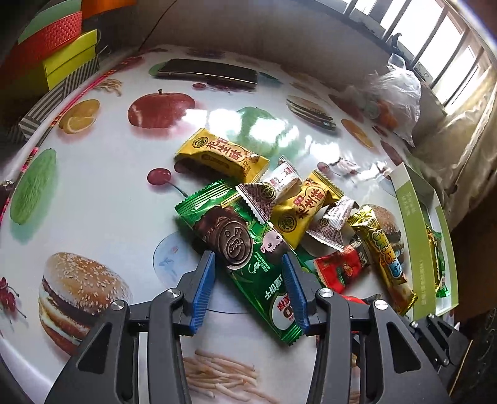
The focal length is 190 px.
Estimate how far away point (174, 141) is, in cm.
16.8
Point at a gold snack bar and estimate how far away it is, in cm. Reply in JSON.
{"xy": [230, 159], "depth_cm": 14.8}
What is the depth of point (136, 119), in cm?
16.9
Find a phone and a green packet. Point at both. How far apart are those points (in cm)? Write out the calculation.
Phone: at (183, 69), depth: about 23.5 cm
Green packet: at (251, 249), depth: about 12.1 cm
Offset in the image plane: about 27.1 cm
Depth offset = 23.5 - 12.1 = 11.4 cm
Distance = sqrt(offset in the image plane^2 + depth offset^2) = sqrt(27.1^2 + 11.4^2) = 29.4 cm
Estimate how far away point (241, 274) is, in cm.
11.6
